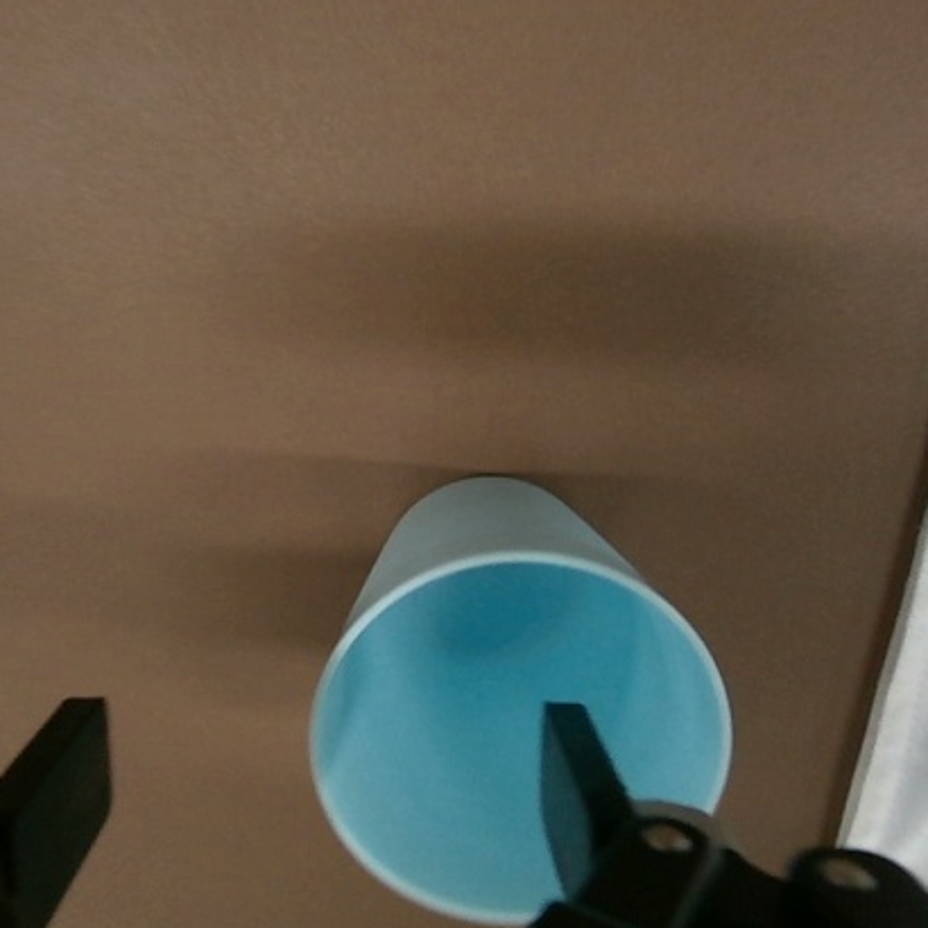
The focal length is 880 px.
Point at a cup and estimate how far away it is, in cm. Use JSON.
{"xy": [494, 614], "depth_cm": 24.1}
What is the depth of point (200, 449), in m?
0.234
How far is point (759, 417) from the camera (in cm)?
22.6
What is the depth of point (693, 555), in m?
0.235
